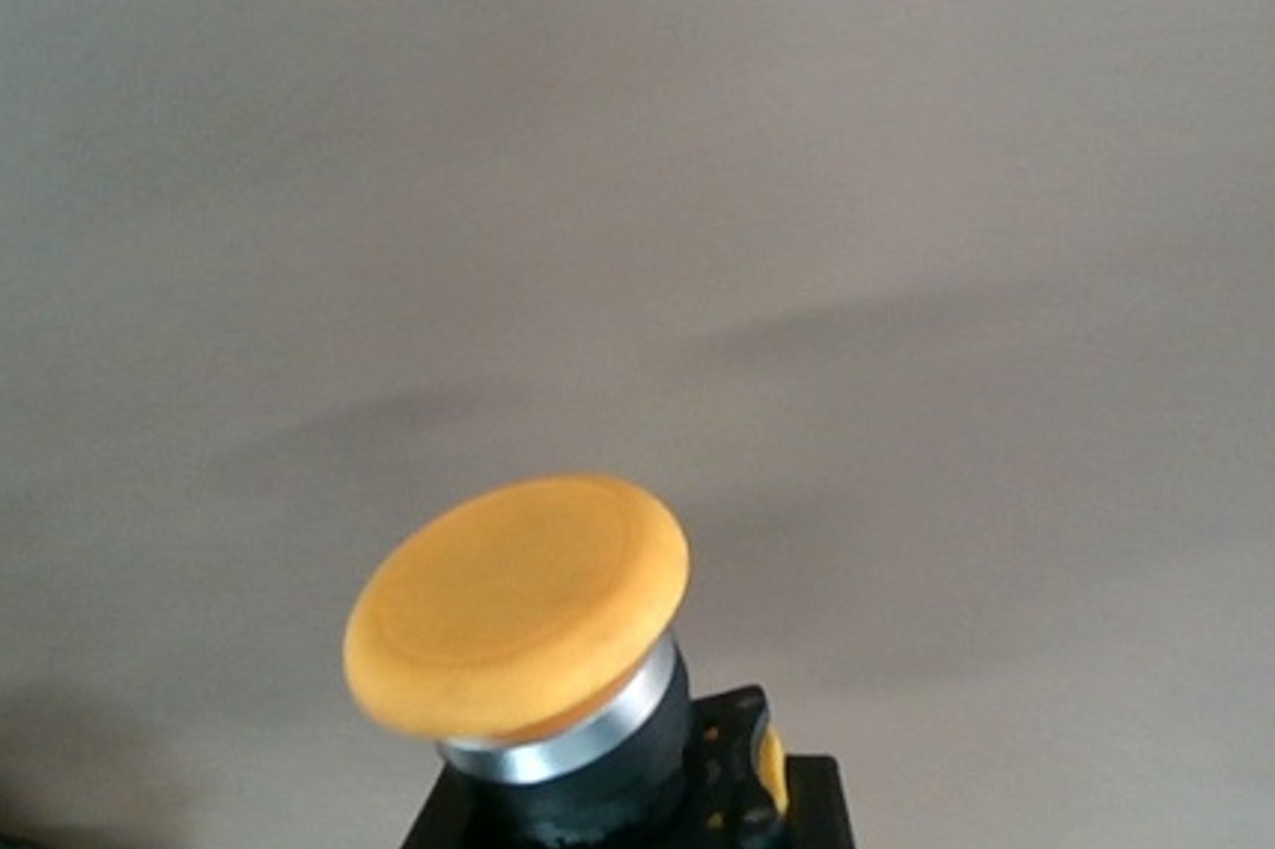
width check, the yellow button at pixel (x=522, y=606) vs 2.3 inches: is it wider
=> No
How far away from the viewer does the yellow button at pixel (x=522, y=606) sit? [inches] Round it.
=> Approximately 5 inches
